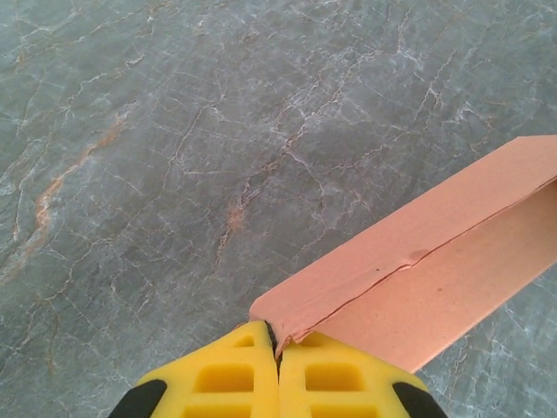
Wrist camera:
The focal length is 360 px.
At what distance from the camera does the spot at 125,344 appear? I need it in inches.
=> 7.4 in
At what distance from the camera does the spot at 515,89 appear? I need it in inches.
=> 12.2 in
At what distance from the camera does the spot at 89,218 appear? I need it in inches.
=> 8.3 in
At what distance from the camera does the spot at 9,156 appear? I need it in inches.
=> 8.5 in
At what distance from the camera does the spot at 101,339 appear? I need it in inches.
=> 7.4 in
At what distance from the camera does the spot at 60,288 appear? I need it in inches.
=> 7.6 in
